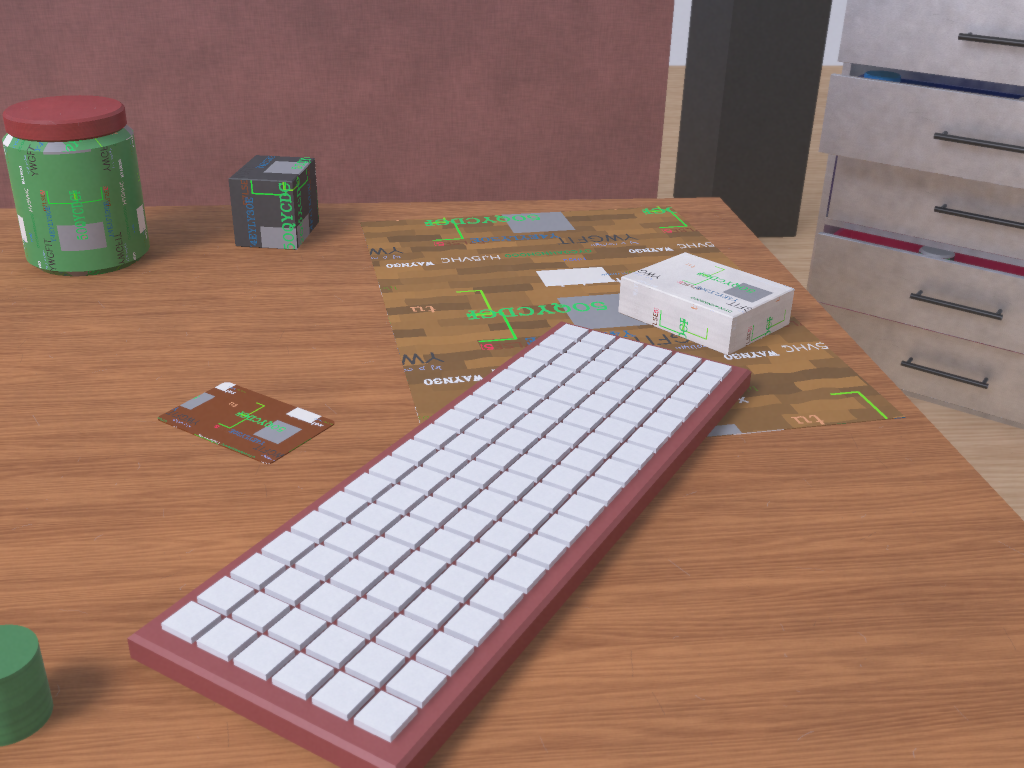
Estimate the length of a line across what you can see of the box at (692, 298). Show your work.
Real size ≈ 11.1 cm
Endpoints: (623, 276), (780, 328)
Size in pixels = √((780 − 623)² + (328 − 276)²) = 165 px
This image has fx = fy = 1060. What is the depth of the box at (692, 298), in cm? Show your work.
Depth = focal length × real size ÷ size in pixels = 1060 × 11.1 ÷ 165 = 71.3 cm
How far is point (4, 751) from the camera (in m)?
0.379
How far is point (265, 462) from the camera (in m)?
0.552
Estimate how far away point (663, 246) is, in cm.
85.4
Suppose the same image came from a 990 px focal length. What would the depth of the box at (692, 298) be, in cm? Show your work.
Depth = focal length × real size ÷ size in pixels = 990 × 11.1 ÷ 165 = 66.6 cm
